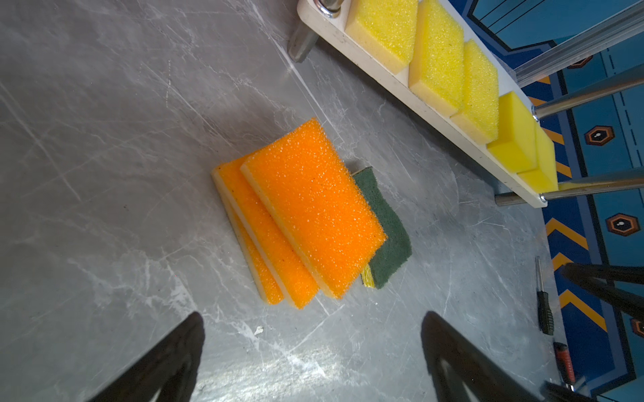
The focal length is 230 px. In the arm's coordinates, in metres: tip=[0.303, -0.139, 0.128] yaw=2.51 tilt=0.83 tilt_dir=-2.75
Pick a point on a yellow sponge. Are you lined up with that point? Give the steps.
Yellow sponge: pixel (381, 22)
Going straight down, the gripper lands at: (243, 289)
Error right in the picture ~ 0.089 m
Error up in the picture ~ 0.219 m
Picture right, in the arm's axes = (cos(yaw), sin(yaw)) = (cos(2.51), sin(2.51)) = (-0.807, 0.590)
Picture up, in the arm's axes = (-sin(yaw), cos(yaw)) = (-0.590, -0.807)
Move = error right * picture right + error up * picture up = 0.089 * (-0.807, 0.590) + 0.219 * (-0.590, -0.807) = (-0.201, -0.124) m
New position = tip + move = (0.303, -0.139) + (-0.201, -0.124) = (0.102, -0.263) m
Distance to move = sqrt((-0.201)**2 + (-0.124)**2) = 0.236 m
Lined up (within 0.02 m)? 0.236 >= 0.02, so no
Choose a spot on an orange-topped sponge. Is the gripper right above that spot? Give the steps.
Orange-topped sponge: pixel (298, 176)
Going straight down, the gripper lands at: (243, 289)
Error right in the picture ~ 0.019 m
Error up in the picture ~ 0.079 m
Picture right, in the arm's axes = (cos(yaw), sin(yaw)) = (cos(2.51), sin(2.51)) = (-0.807, 0.590)
Picture up, in the arm's axes = (-sin(yaw), cos(yaw)) = (-0.590, -0.807)
Move = error right * picture right + error up * picture up = 0.019 * (-0.807, 0.590) + 0.079 * (-0.590, -0.807) = (-0.062, -0.053) m
New position = tip + move = (0.303, -0.139) + (-0.062, -0.053) = (0.241, -0.192) m
Distance to move = sqrt((-0.062)**2 + (-0.053)**2) = 0.082 m
Lined up (within 0.02 m)? 0.082 >= 0.02, so no
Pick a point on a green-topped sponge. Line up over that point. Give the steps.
Green-topped sponge: pixel (394, 252)
Going straight down, the gripper lands at: (243, 289)
Error right in the picture ~ 0.160 m
Error up in the picture ~ 0.027 m
Picture right, in the arm's axes = (cos(yaw), sin(yaw)) = (cos(2.51), sin(2.51)) = (-0.807, 0.590)
Picture up, in the arm's axes = (-sin(yaw), cos(yaw)) = (-0.590, -0.807)
Move = error right * picture right + error up * picture up = 0.160 * (-0.807, 0.590) + 0.027 * (-0.590, -0.807) = (-0.145, 0.073) m
New position = tip + move = (0.303, -0.139) + (-0.145, 0.073) = (0.158, -0.066) m
Distance to move = sqrt((-0.145)**2 + 0.073**2) = 0.162 m
Already lined up (within 0.02 m)? 0.162 >= 0.02, so no
